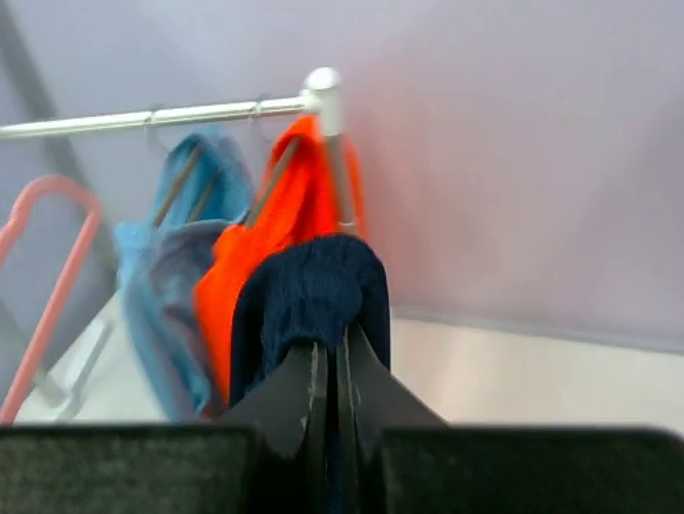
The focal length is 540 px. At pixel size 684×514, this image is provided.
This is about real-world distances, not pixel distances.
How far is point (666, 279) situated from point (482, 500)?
0.887 m

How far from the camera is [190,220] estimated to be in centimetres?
65.2

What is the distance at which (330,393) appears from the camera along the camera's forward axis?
9.7 centimetres

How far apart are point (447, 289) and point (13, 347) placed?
666 mm

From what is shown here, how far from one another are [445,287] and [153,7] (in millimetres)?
613

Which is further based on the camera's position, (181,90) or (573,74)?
(181,90)

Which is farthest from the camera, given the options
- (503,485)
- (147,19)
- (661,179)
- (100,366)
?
(100,366)

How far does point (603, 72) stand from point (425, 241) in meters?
0.345

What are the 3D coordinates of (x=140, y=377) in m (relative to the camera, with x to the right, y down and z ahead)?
(-0.352, 0.210, 0.934)

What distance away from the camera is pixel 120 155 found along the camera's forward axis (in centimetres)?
91.9

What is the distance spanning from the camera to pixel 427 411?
3.25 inches

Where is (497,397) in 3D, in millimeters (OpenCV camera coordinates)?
(239, 216, 824)

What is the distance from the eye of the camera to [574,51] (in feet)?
2.069

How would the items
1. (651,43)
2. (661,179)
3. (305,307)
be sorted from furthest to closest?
1. (661,179)
2. (651,43)
3. (305,307)

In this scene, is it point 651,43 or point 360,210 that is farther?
point 360,210

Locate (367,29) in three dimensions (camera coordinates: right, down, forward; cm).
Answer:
(3.2, -28.7, 67.9)

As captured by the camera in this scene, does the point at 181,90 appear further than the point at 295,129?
Yes

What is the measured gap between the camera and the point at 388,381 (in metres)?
0.098

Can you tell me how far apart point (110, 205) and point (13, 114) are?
8.59 inches

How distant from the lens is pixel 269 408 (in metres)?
0.085

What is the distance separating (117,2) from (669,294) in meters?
0.904

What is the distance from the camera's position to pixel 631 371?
0.834 meters

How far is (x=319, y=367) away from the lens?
0.106m
